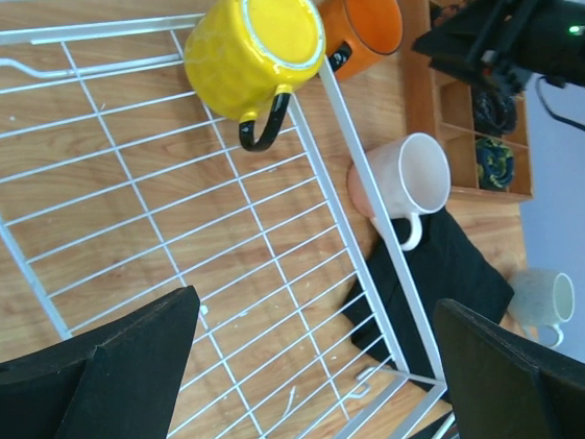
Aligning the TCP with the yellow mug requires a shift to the left.
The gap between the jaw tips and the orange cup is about 344 millimeters.
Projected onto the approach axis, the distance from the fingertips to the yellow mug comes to 199 millimeters.
